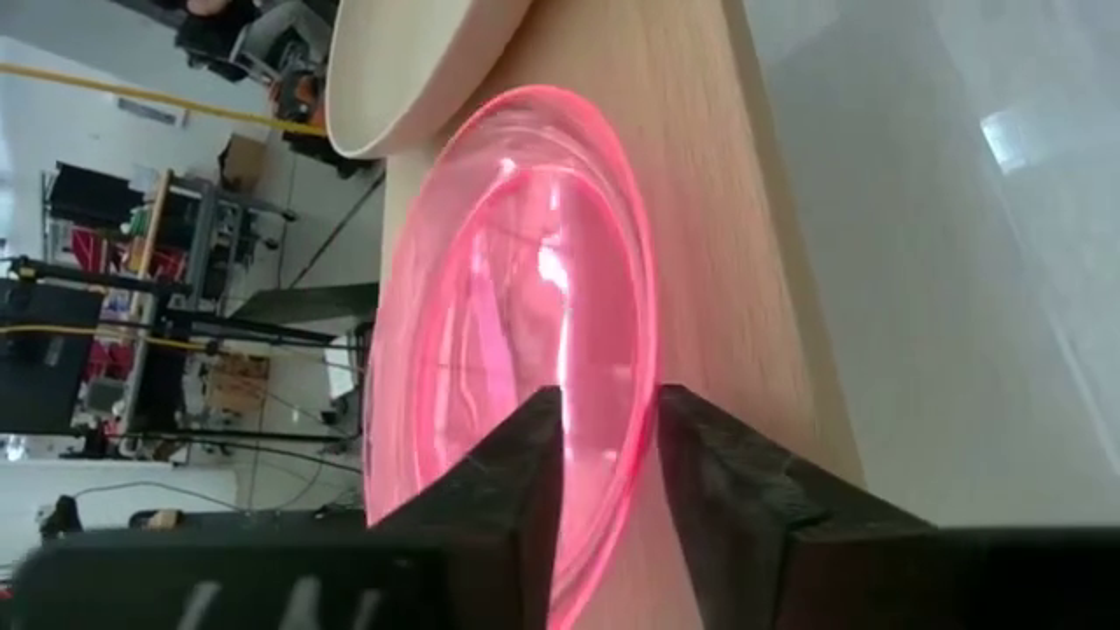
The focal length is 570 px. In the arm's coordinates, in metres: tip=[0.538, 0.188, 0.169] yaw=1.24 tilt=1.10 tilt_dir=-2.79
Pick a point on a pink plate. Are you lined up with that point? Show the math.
Pink plate: at (518, 300)
Going straight down, the gripper lands at: (640, 424)
Error right in the picture ≈ -0.042 m
Error up in the picture ≈ 0.044 m
Picture right, in the arm's axes = (cos(yaw), sin(yaw)) = (cos(1.24), sin(1.24)) = (0.325, 0.946)
Picture up, in the arm's axes = (-sin(yaw), cos(yaw)) = (-0.946, 0.325)
Move = error right * picture right + error up * picture up = -0.042 * (0.325, 0.946) + 0.044 * (-0.946, 0.325) = (-0.055, -0.025) m
New position = tip + move = (0.538, 0.188) + (-0.055, -0.025) = (0.483, 0.163) m
Length of the move = sqrt((-0.055)^2 + (-0.025)^2) = 0.060 m
Lined up (within 0.02 m)? 0.060 >= 0.02, so no
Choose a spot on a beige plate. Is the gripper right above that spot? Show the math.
Beige plate: at (417, 46)
Going straight down, the gripper lands at: (640, 424)
Error right in the picture ≈ -0.117 m
Error up in the picture ≈ 0.203 m
Picture right, in the arm's axes = (cos(yaw), sin(yaw)) = (cos(1.24), sin(1.24)) = (0.325, 0.946)
Picture up, in the arm's axes = (-sin(yaw), cos(yaw)) = (-0.946, 0.325)
Move = error right * picture right + error up * picture up = -0.117 * (0.325, 0.946) + 0.203 * (-0.946, 0.325) = (-0.230, -0.045) m
New position = tip + move = (0.538, 0.188) + (-0.230, -0.045) = (0.308, 0.143) m
Length of the move = sqrt((-0.230)^2 + (-0.045)^2) = 0.234 m
Lined up (within 0.02 m)? 0.234 >= 0.02, so no
